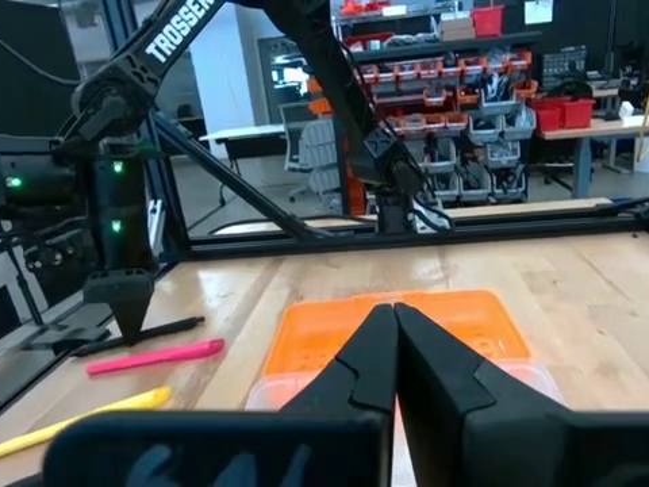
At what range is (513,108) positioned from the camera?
1985 mm

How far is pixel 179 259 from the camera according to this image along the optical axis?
71.9cm

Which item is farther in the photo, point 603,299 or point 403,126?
point 403,126

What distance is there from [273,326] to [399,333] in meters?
0.416

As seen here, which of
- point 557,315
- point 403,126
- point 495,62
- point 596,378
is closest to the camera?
point 596,378

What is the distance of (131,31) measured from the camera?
0.620 metres

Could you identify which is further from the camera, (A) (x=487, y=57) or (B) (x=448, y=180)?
(B) (x=448, y=180)

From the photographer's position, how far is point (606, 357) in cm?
36.0

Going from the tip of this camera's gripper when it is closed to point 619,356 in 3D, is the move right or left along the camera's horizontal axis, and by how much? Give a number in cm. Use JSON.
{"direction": "right", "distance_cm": 23.6}

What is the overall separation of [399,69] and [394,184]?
170.7cm

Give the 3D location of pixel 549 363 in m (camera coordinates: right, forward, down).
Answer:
(0.193, 0.364, 0.103)

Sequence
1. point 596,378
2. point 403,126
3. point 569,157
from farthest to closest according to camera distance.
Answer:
point 569,157 → point 403,126 → point 596,378

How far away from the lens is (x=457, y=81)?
2075mm

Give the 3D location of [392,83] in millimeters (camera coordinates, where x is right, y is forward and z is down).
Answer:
(341, 2163, -795)

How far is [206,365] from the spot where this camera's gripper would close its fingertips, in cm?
36.8

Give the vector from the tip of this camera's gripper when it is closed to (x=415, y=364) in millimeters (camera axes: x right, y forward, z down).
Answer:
(0, -29, 3)

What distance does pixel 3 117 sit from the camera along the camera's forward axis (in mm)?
2415

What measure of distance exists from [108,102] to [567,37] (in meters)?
3.888

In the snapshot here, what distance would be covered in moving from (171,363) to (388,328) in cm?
40.9

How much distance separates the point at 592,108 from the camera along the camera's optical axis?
2198 millimetres

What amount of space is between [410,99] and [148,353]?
2.005 meters

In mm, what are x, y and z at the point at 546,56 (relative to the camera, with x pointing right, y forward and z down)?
(1675, 3200, -1410)

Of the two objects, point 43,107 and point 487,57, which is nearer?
point 487,57

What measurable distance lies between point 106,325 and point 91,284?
165mm

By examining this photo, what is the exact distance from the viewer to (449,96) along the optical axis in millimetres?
2119

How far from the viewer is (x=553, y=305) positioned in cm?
45.0

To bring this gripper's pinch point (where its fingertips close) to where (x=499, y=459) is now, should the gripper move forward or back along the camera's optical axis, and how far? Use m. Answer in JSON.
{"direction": "back", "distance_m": 0.062}
